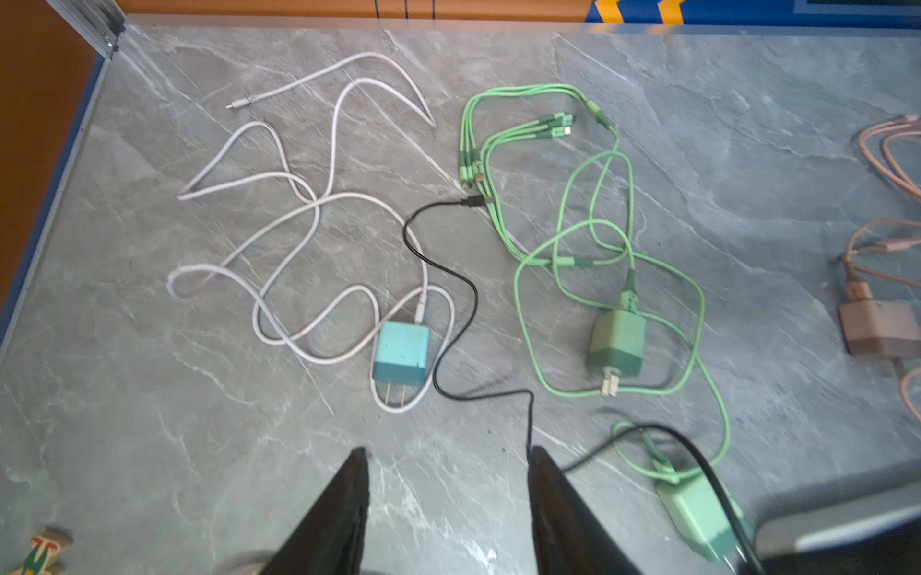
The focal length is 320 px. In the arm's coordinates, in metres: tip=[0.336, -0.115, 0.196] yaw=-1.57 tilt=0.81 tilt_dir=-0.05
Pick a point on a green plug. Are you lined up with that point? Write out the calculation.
Green plug: pixel (616, 344)
Spot straight below the gripper: (439, 425)
Gap right in the image ~ 0.136 m
Gap up in the image ~ 0.056 m
Image right, in the arm's axes = (cos(yaw), sin(yaw)) = (cos(-1.57), sin(-1.57)) = (0.001, -1.000)
Image up, in the arm's axes = (-sin(yaw), cos(yaw)) = (1.000, 0.001)
Move = gap right * image right + gap up * image up = 0.136 * (0.001, -1.000) + 0.056 * (1.000, 0.001) = (0.056, -0.136) m
Target = tip + move = (0.336, -0.115) + (0.056, -0.136) = (0.392, -0.251) m
Distance to move = sqrt(0.056**2 + (-0.136)**2) = 0.147 m
Lined up (within 0.02 m)? 0.147 >= 0.02, so no
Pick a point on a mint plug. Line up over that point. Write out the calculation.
Mint plug: pixel (698, 512)
Spot straight below the gripper: (439, 425)
Gap right in the image ~ 0.186 m
Gap up in the image ~ -0.054 m
Image right, in the arm's axes = (cos(yaw), sin(yaw)) = (cos(-1.57), sin(-1.57)) = (0.001, -1.000)
Image up, in the arm's axes = (-sin(yaw), cos(yaw)) = (1.000, 0.001)
Move = gap right * image right + gap up * image up = 0.186 * (0.001, -1.000) + (-0.054) * (1.000, 0.001) = (-0.054, -0.186) m
Target = tip + move = (0.336, -0.115) + (-0.054, -0.186) = (0.282, -0.301) m
Distance to move = sqrt((-0.054)**2 + (-0.186)**2) = 0.194 m
Lined up before the move (within 0.02 m)? 0.194 >= 0.02, so no
